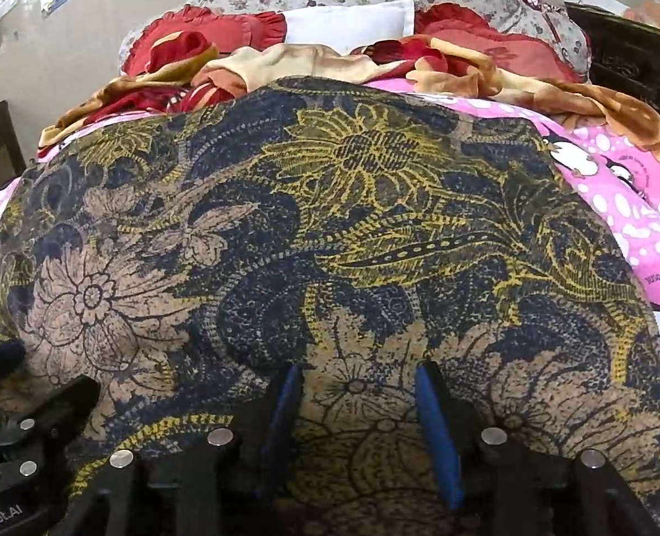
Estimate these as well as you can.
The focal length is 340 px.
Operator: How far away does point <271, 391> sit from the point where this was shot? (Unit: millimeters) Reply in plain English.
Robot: Along the camera's viewing axis, point <271, 391> is 96 millimeters out.
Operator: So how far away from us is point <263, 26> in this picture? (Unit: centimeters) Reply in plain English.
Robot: From the viewpoint of this photo, point <263, 26> is 56.6 centimeters away.
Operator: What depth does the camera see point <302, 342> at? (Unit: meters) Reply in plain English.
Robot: The distance between the lens and point <302, 342> is 0.122 meters.
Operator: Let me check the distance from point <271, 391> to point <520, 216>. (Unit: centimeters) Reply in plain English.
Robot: The vector from point <271, 391> to point <520, 216> has a length of 12.4 centimeters.
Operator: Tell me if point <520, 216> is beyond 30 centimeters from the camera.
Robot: No.
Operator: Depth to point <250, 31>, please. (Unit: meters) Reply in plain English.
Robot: From where the picture was taken, point <250, 31> is about 0.553 meters away.
